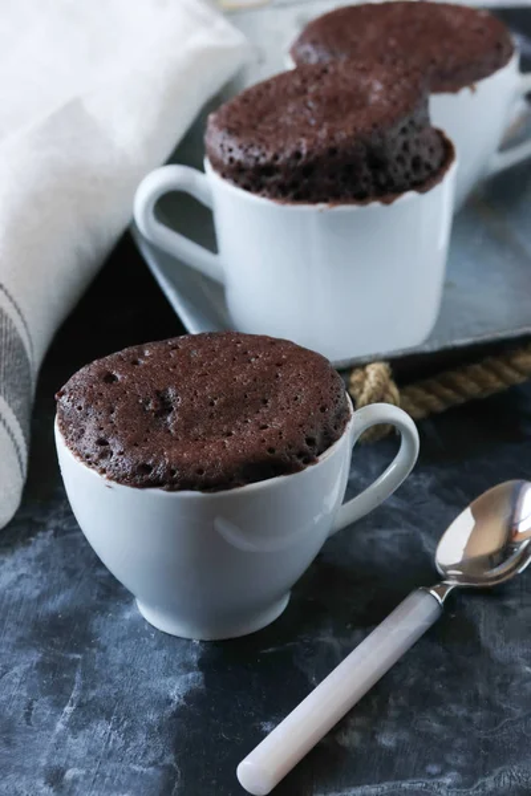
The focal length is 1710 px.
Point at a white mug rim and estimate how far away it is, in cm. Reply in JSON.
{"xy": [215, 492], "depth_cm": 46.8}
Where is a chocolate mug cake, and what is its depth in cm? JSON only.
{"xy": [203, 411], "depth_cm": 49.1}
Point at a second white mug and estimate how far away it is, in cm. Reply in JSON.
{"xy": [315, 262], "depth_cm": 60.1}
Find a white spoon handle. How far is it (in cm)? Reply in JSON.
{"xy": [339, 693], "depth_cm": 48.2}
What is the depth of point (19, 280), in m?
0.614
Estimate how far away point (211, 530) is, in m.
0.474
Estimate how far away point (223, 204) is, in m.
0.608
